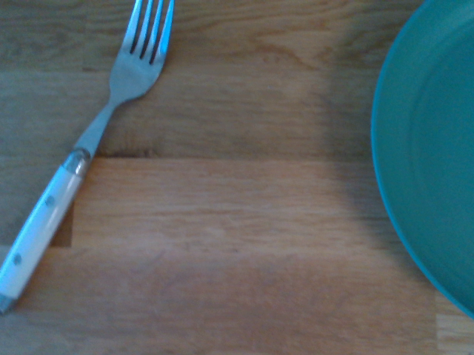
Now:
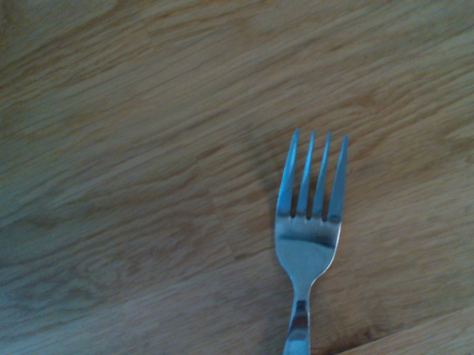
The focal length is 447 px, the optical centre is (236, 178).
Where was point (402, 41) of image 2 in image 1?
out of view
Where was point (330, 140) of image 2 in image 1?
[180, 12]
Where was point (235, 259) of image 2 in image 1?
[83, 70]
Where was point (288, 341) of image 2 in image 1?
[86, 132]
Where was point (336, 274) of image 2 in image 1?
[144, 104]
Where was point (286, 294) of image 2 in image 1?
[104, 105]
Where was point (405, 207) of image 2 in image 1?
[209, 77]
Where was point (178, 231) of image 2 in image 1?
[54, 37]
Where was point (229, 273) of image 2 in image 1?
[75, 77]
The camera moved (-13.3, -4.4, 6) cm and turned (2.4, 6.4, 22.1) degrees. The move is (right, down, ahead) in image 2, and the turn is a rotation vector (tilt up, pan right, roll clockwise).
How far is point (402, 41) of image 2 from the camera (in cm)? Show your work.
In image 1: out of view, so can't triangulate
Depth ≈ 19.8 cm
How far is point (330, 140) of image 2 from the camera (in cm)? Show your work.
In image 1: (180, 12)
Lens distortion: small
With the camera's turn undone = (180, 12) rotated by (-2.4, -6.4, -22.1) degrees = (74, 71)
Disparity in x = 74 - 330 = -256 px
Pixels from centre = 74 - 236 = -162 px
Depth = (focal length · move right - pixels from centre · move ahead) / disparity = (447 · (-13.3) - (-162) · 6) / (-256) = (-5945.1 - (-972)) / (-256) = -4973.1 / (-256) = 19.4 cm
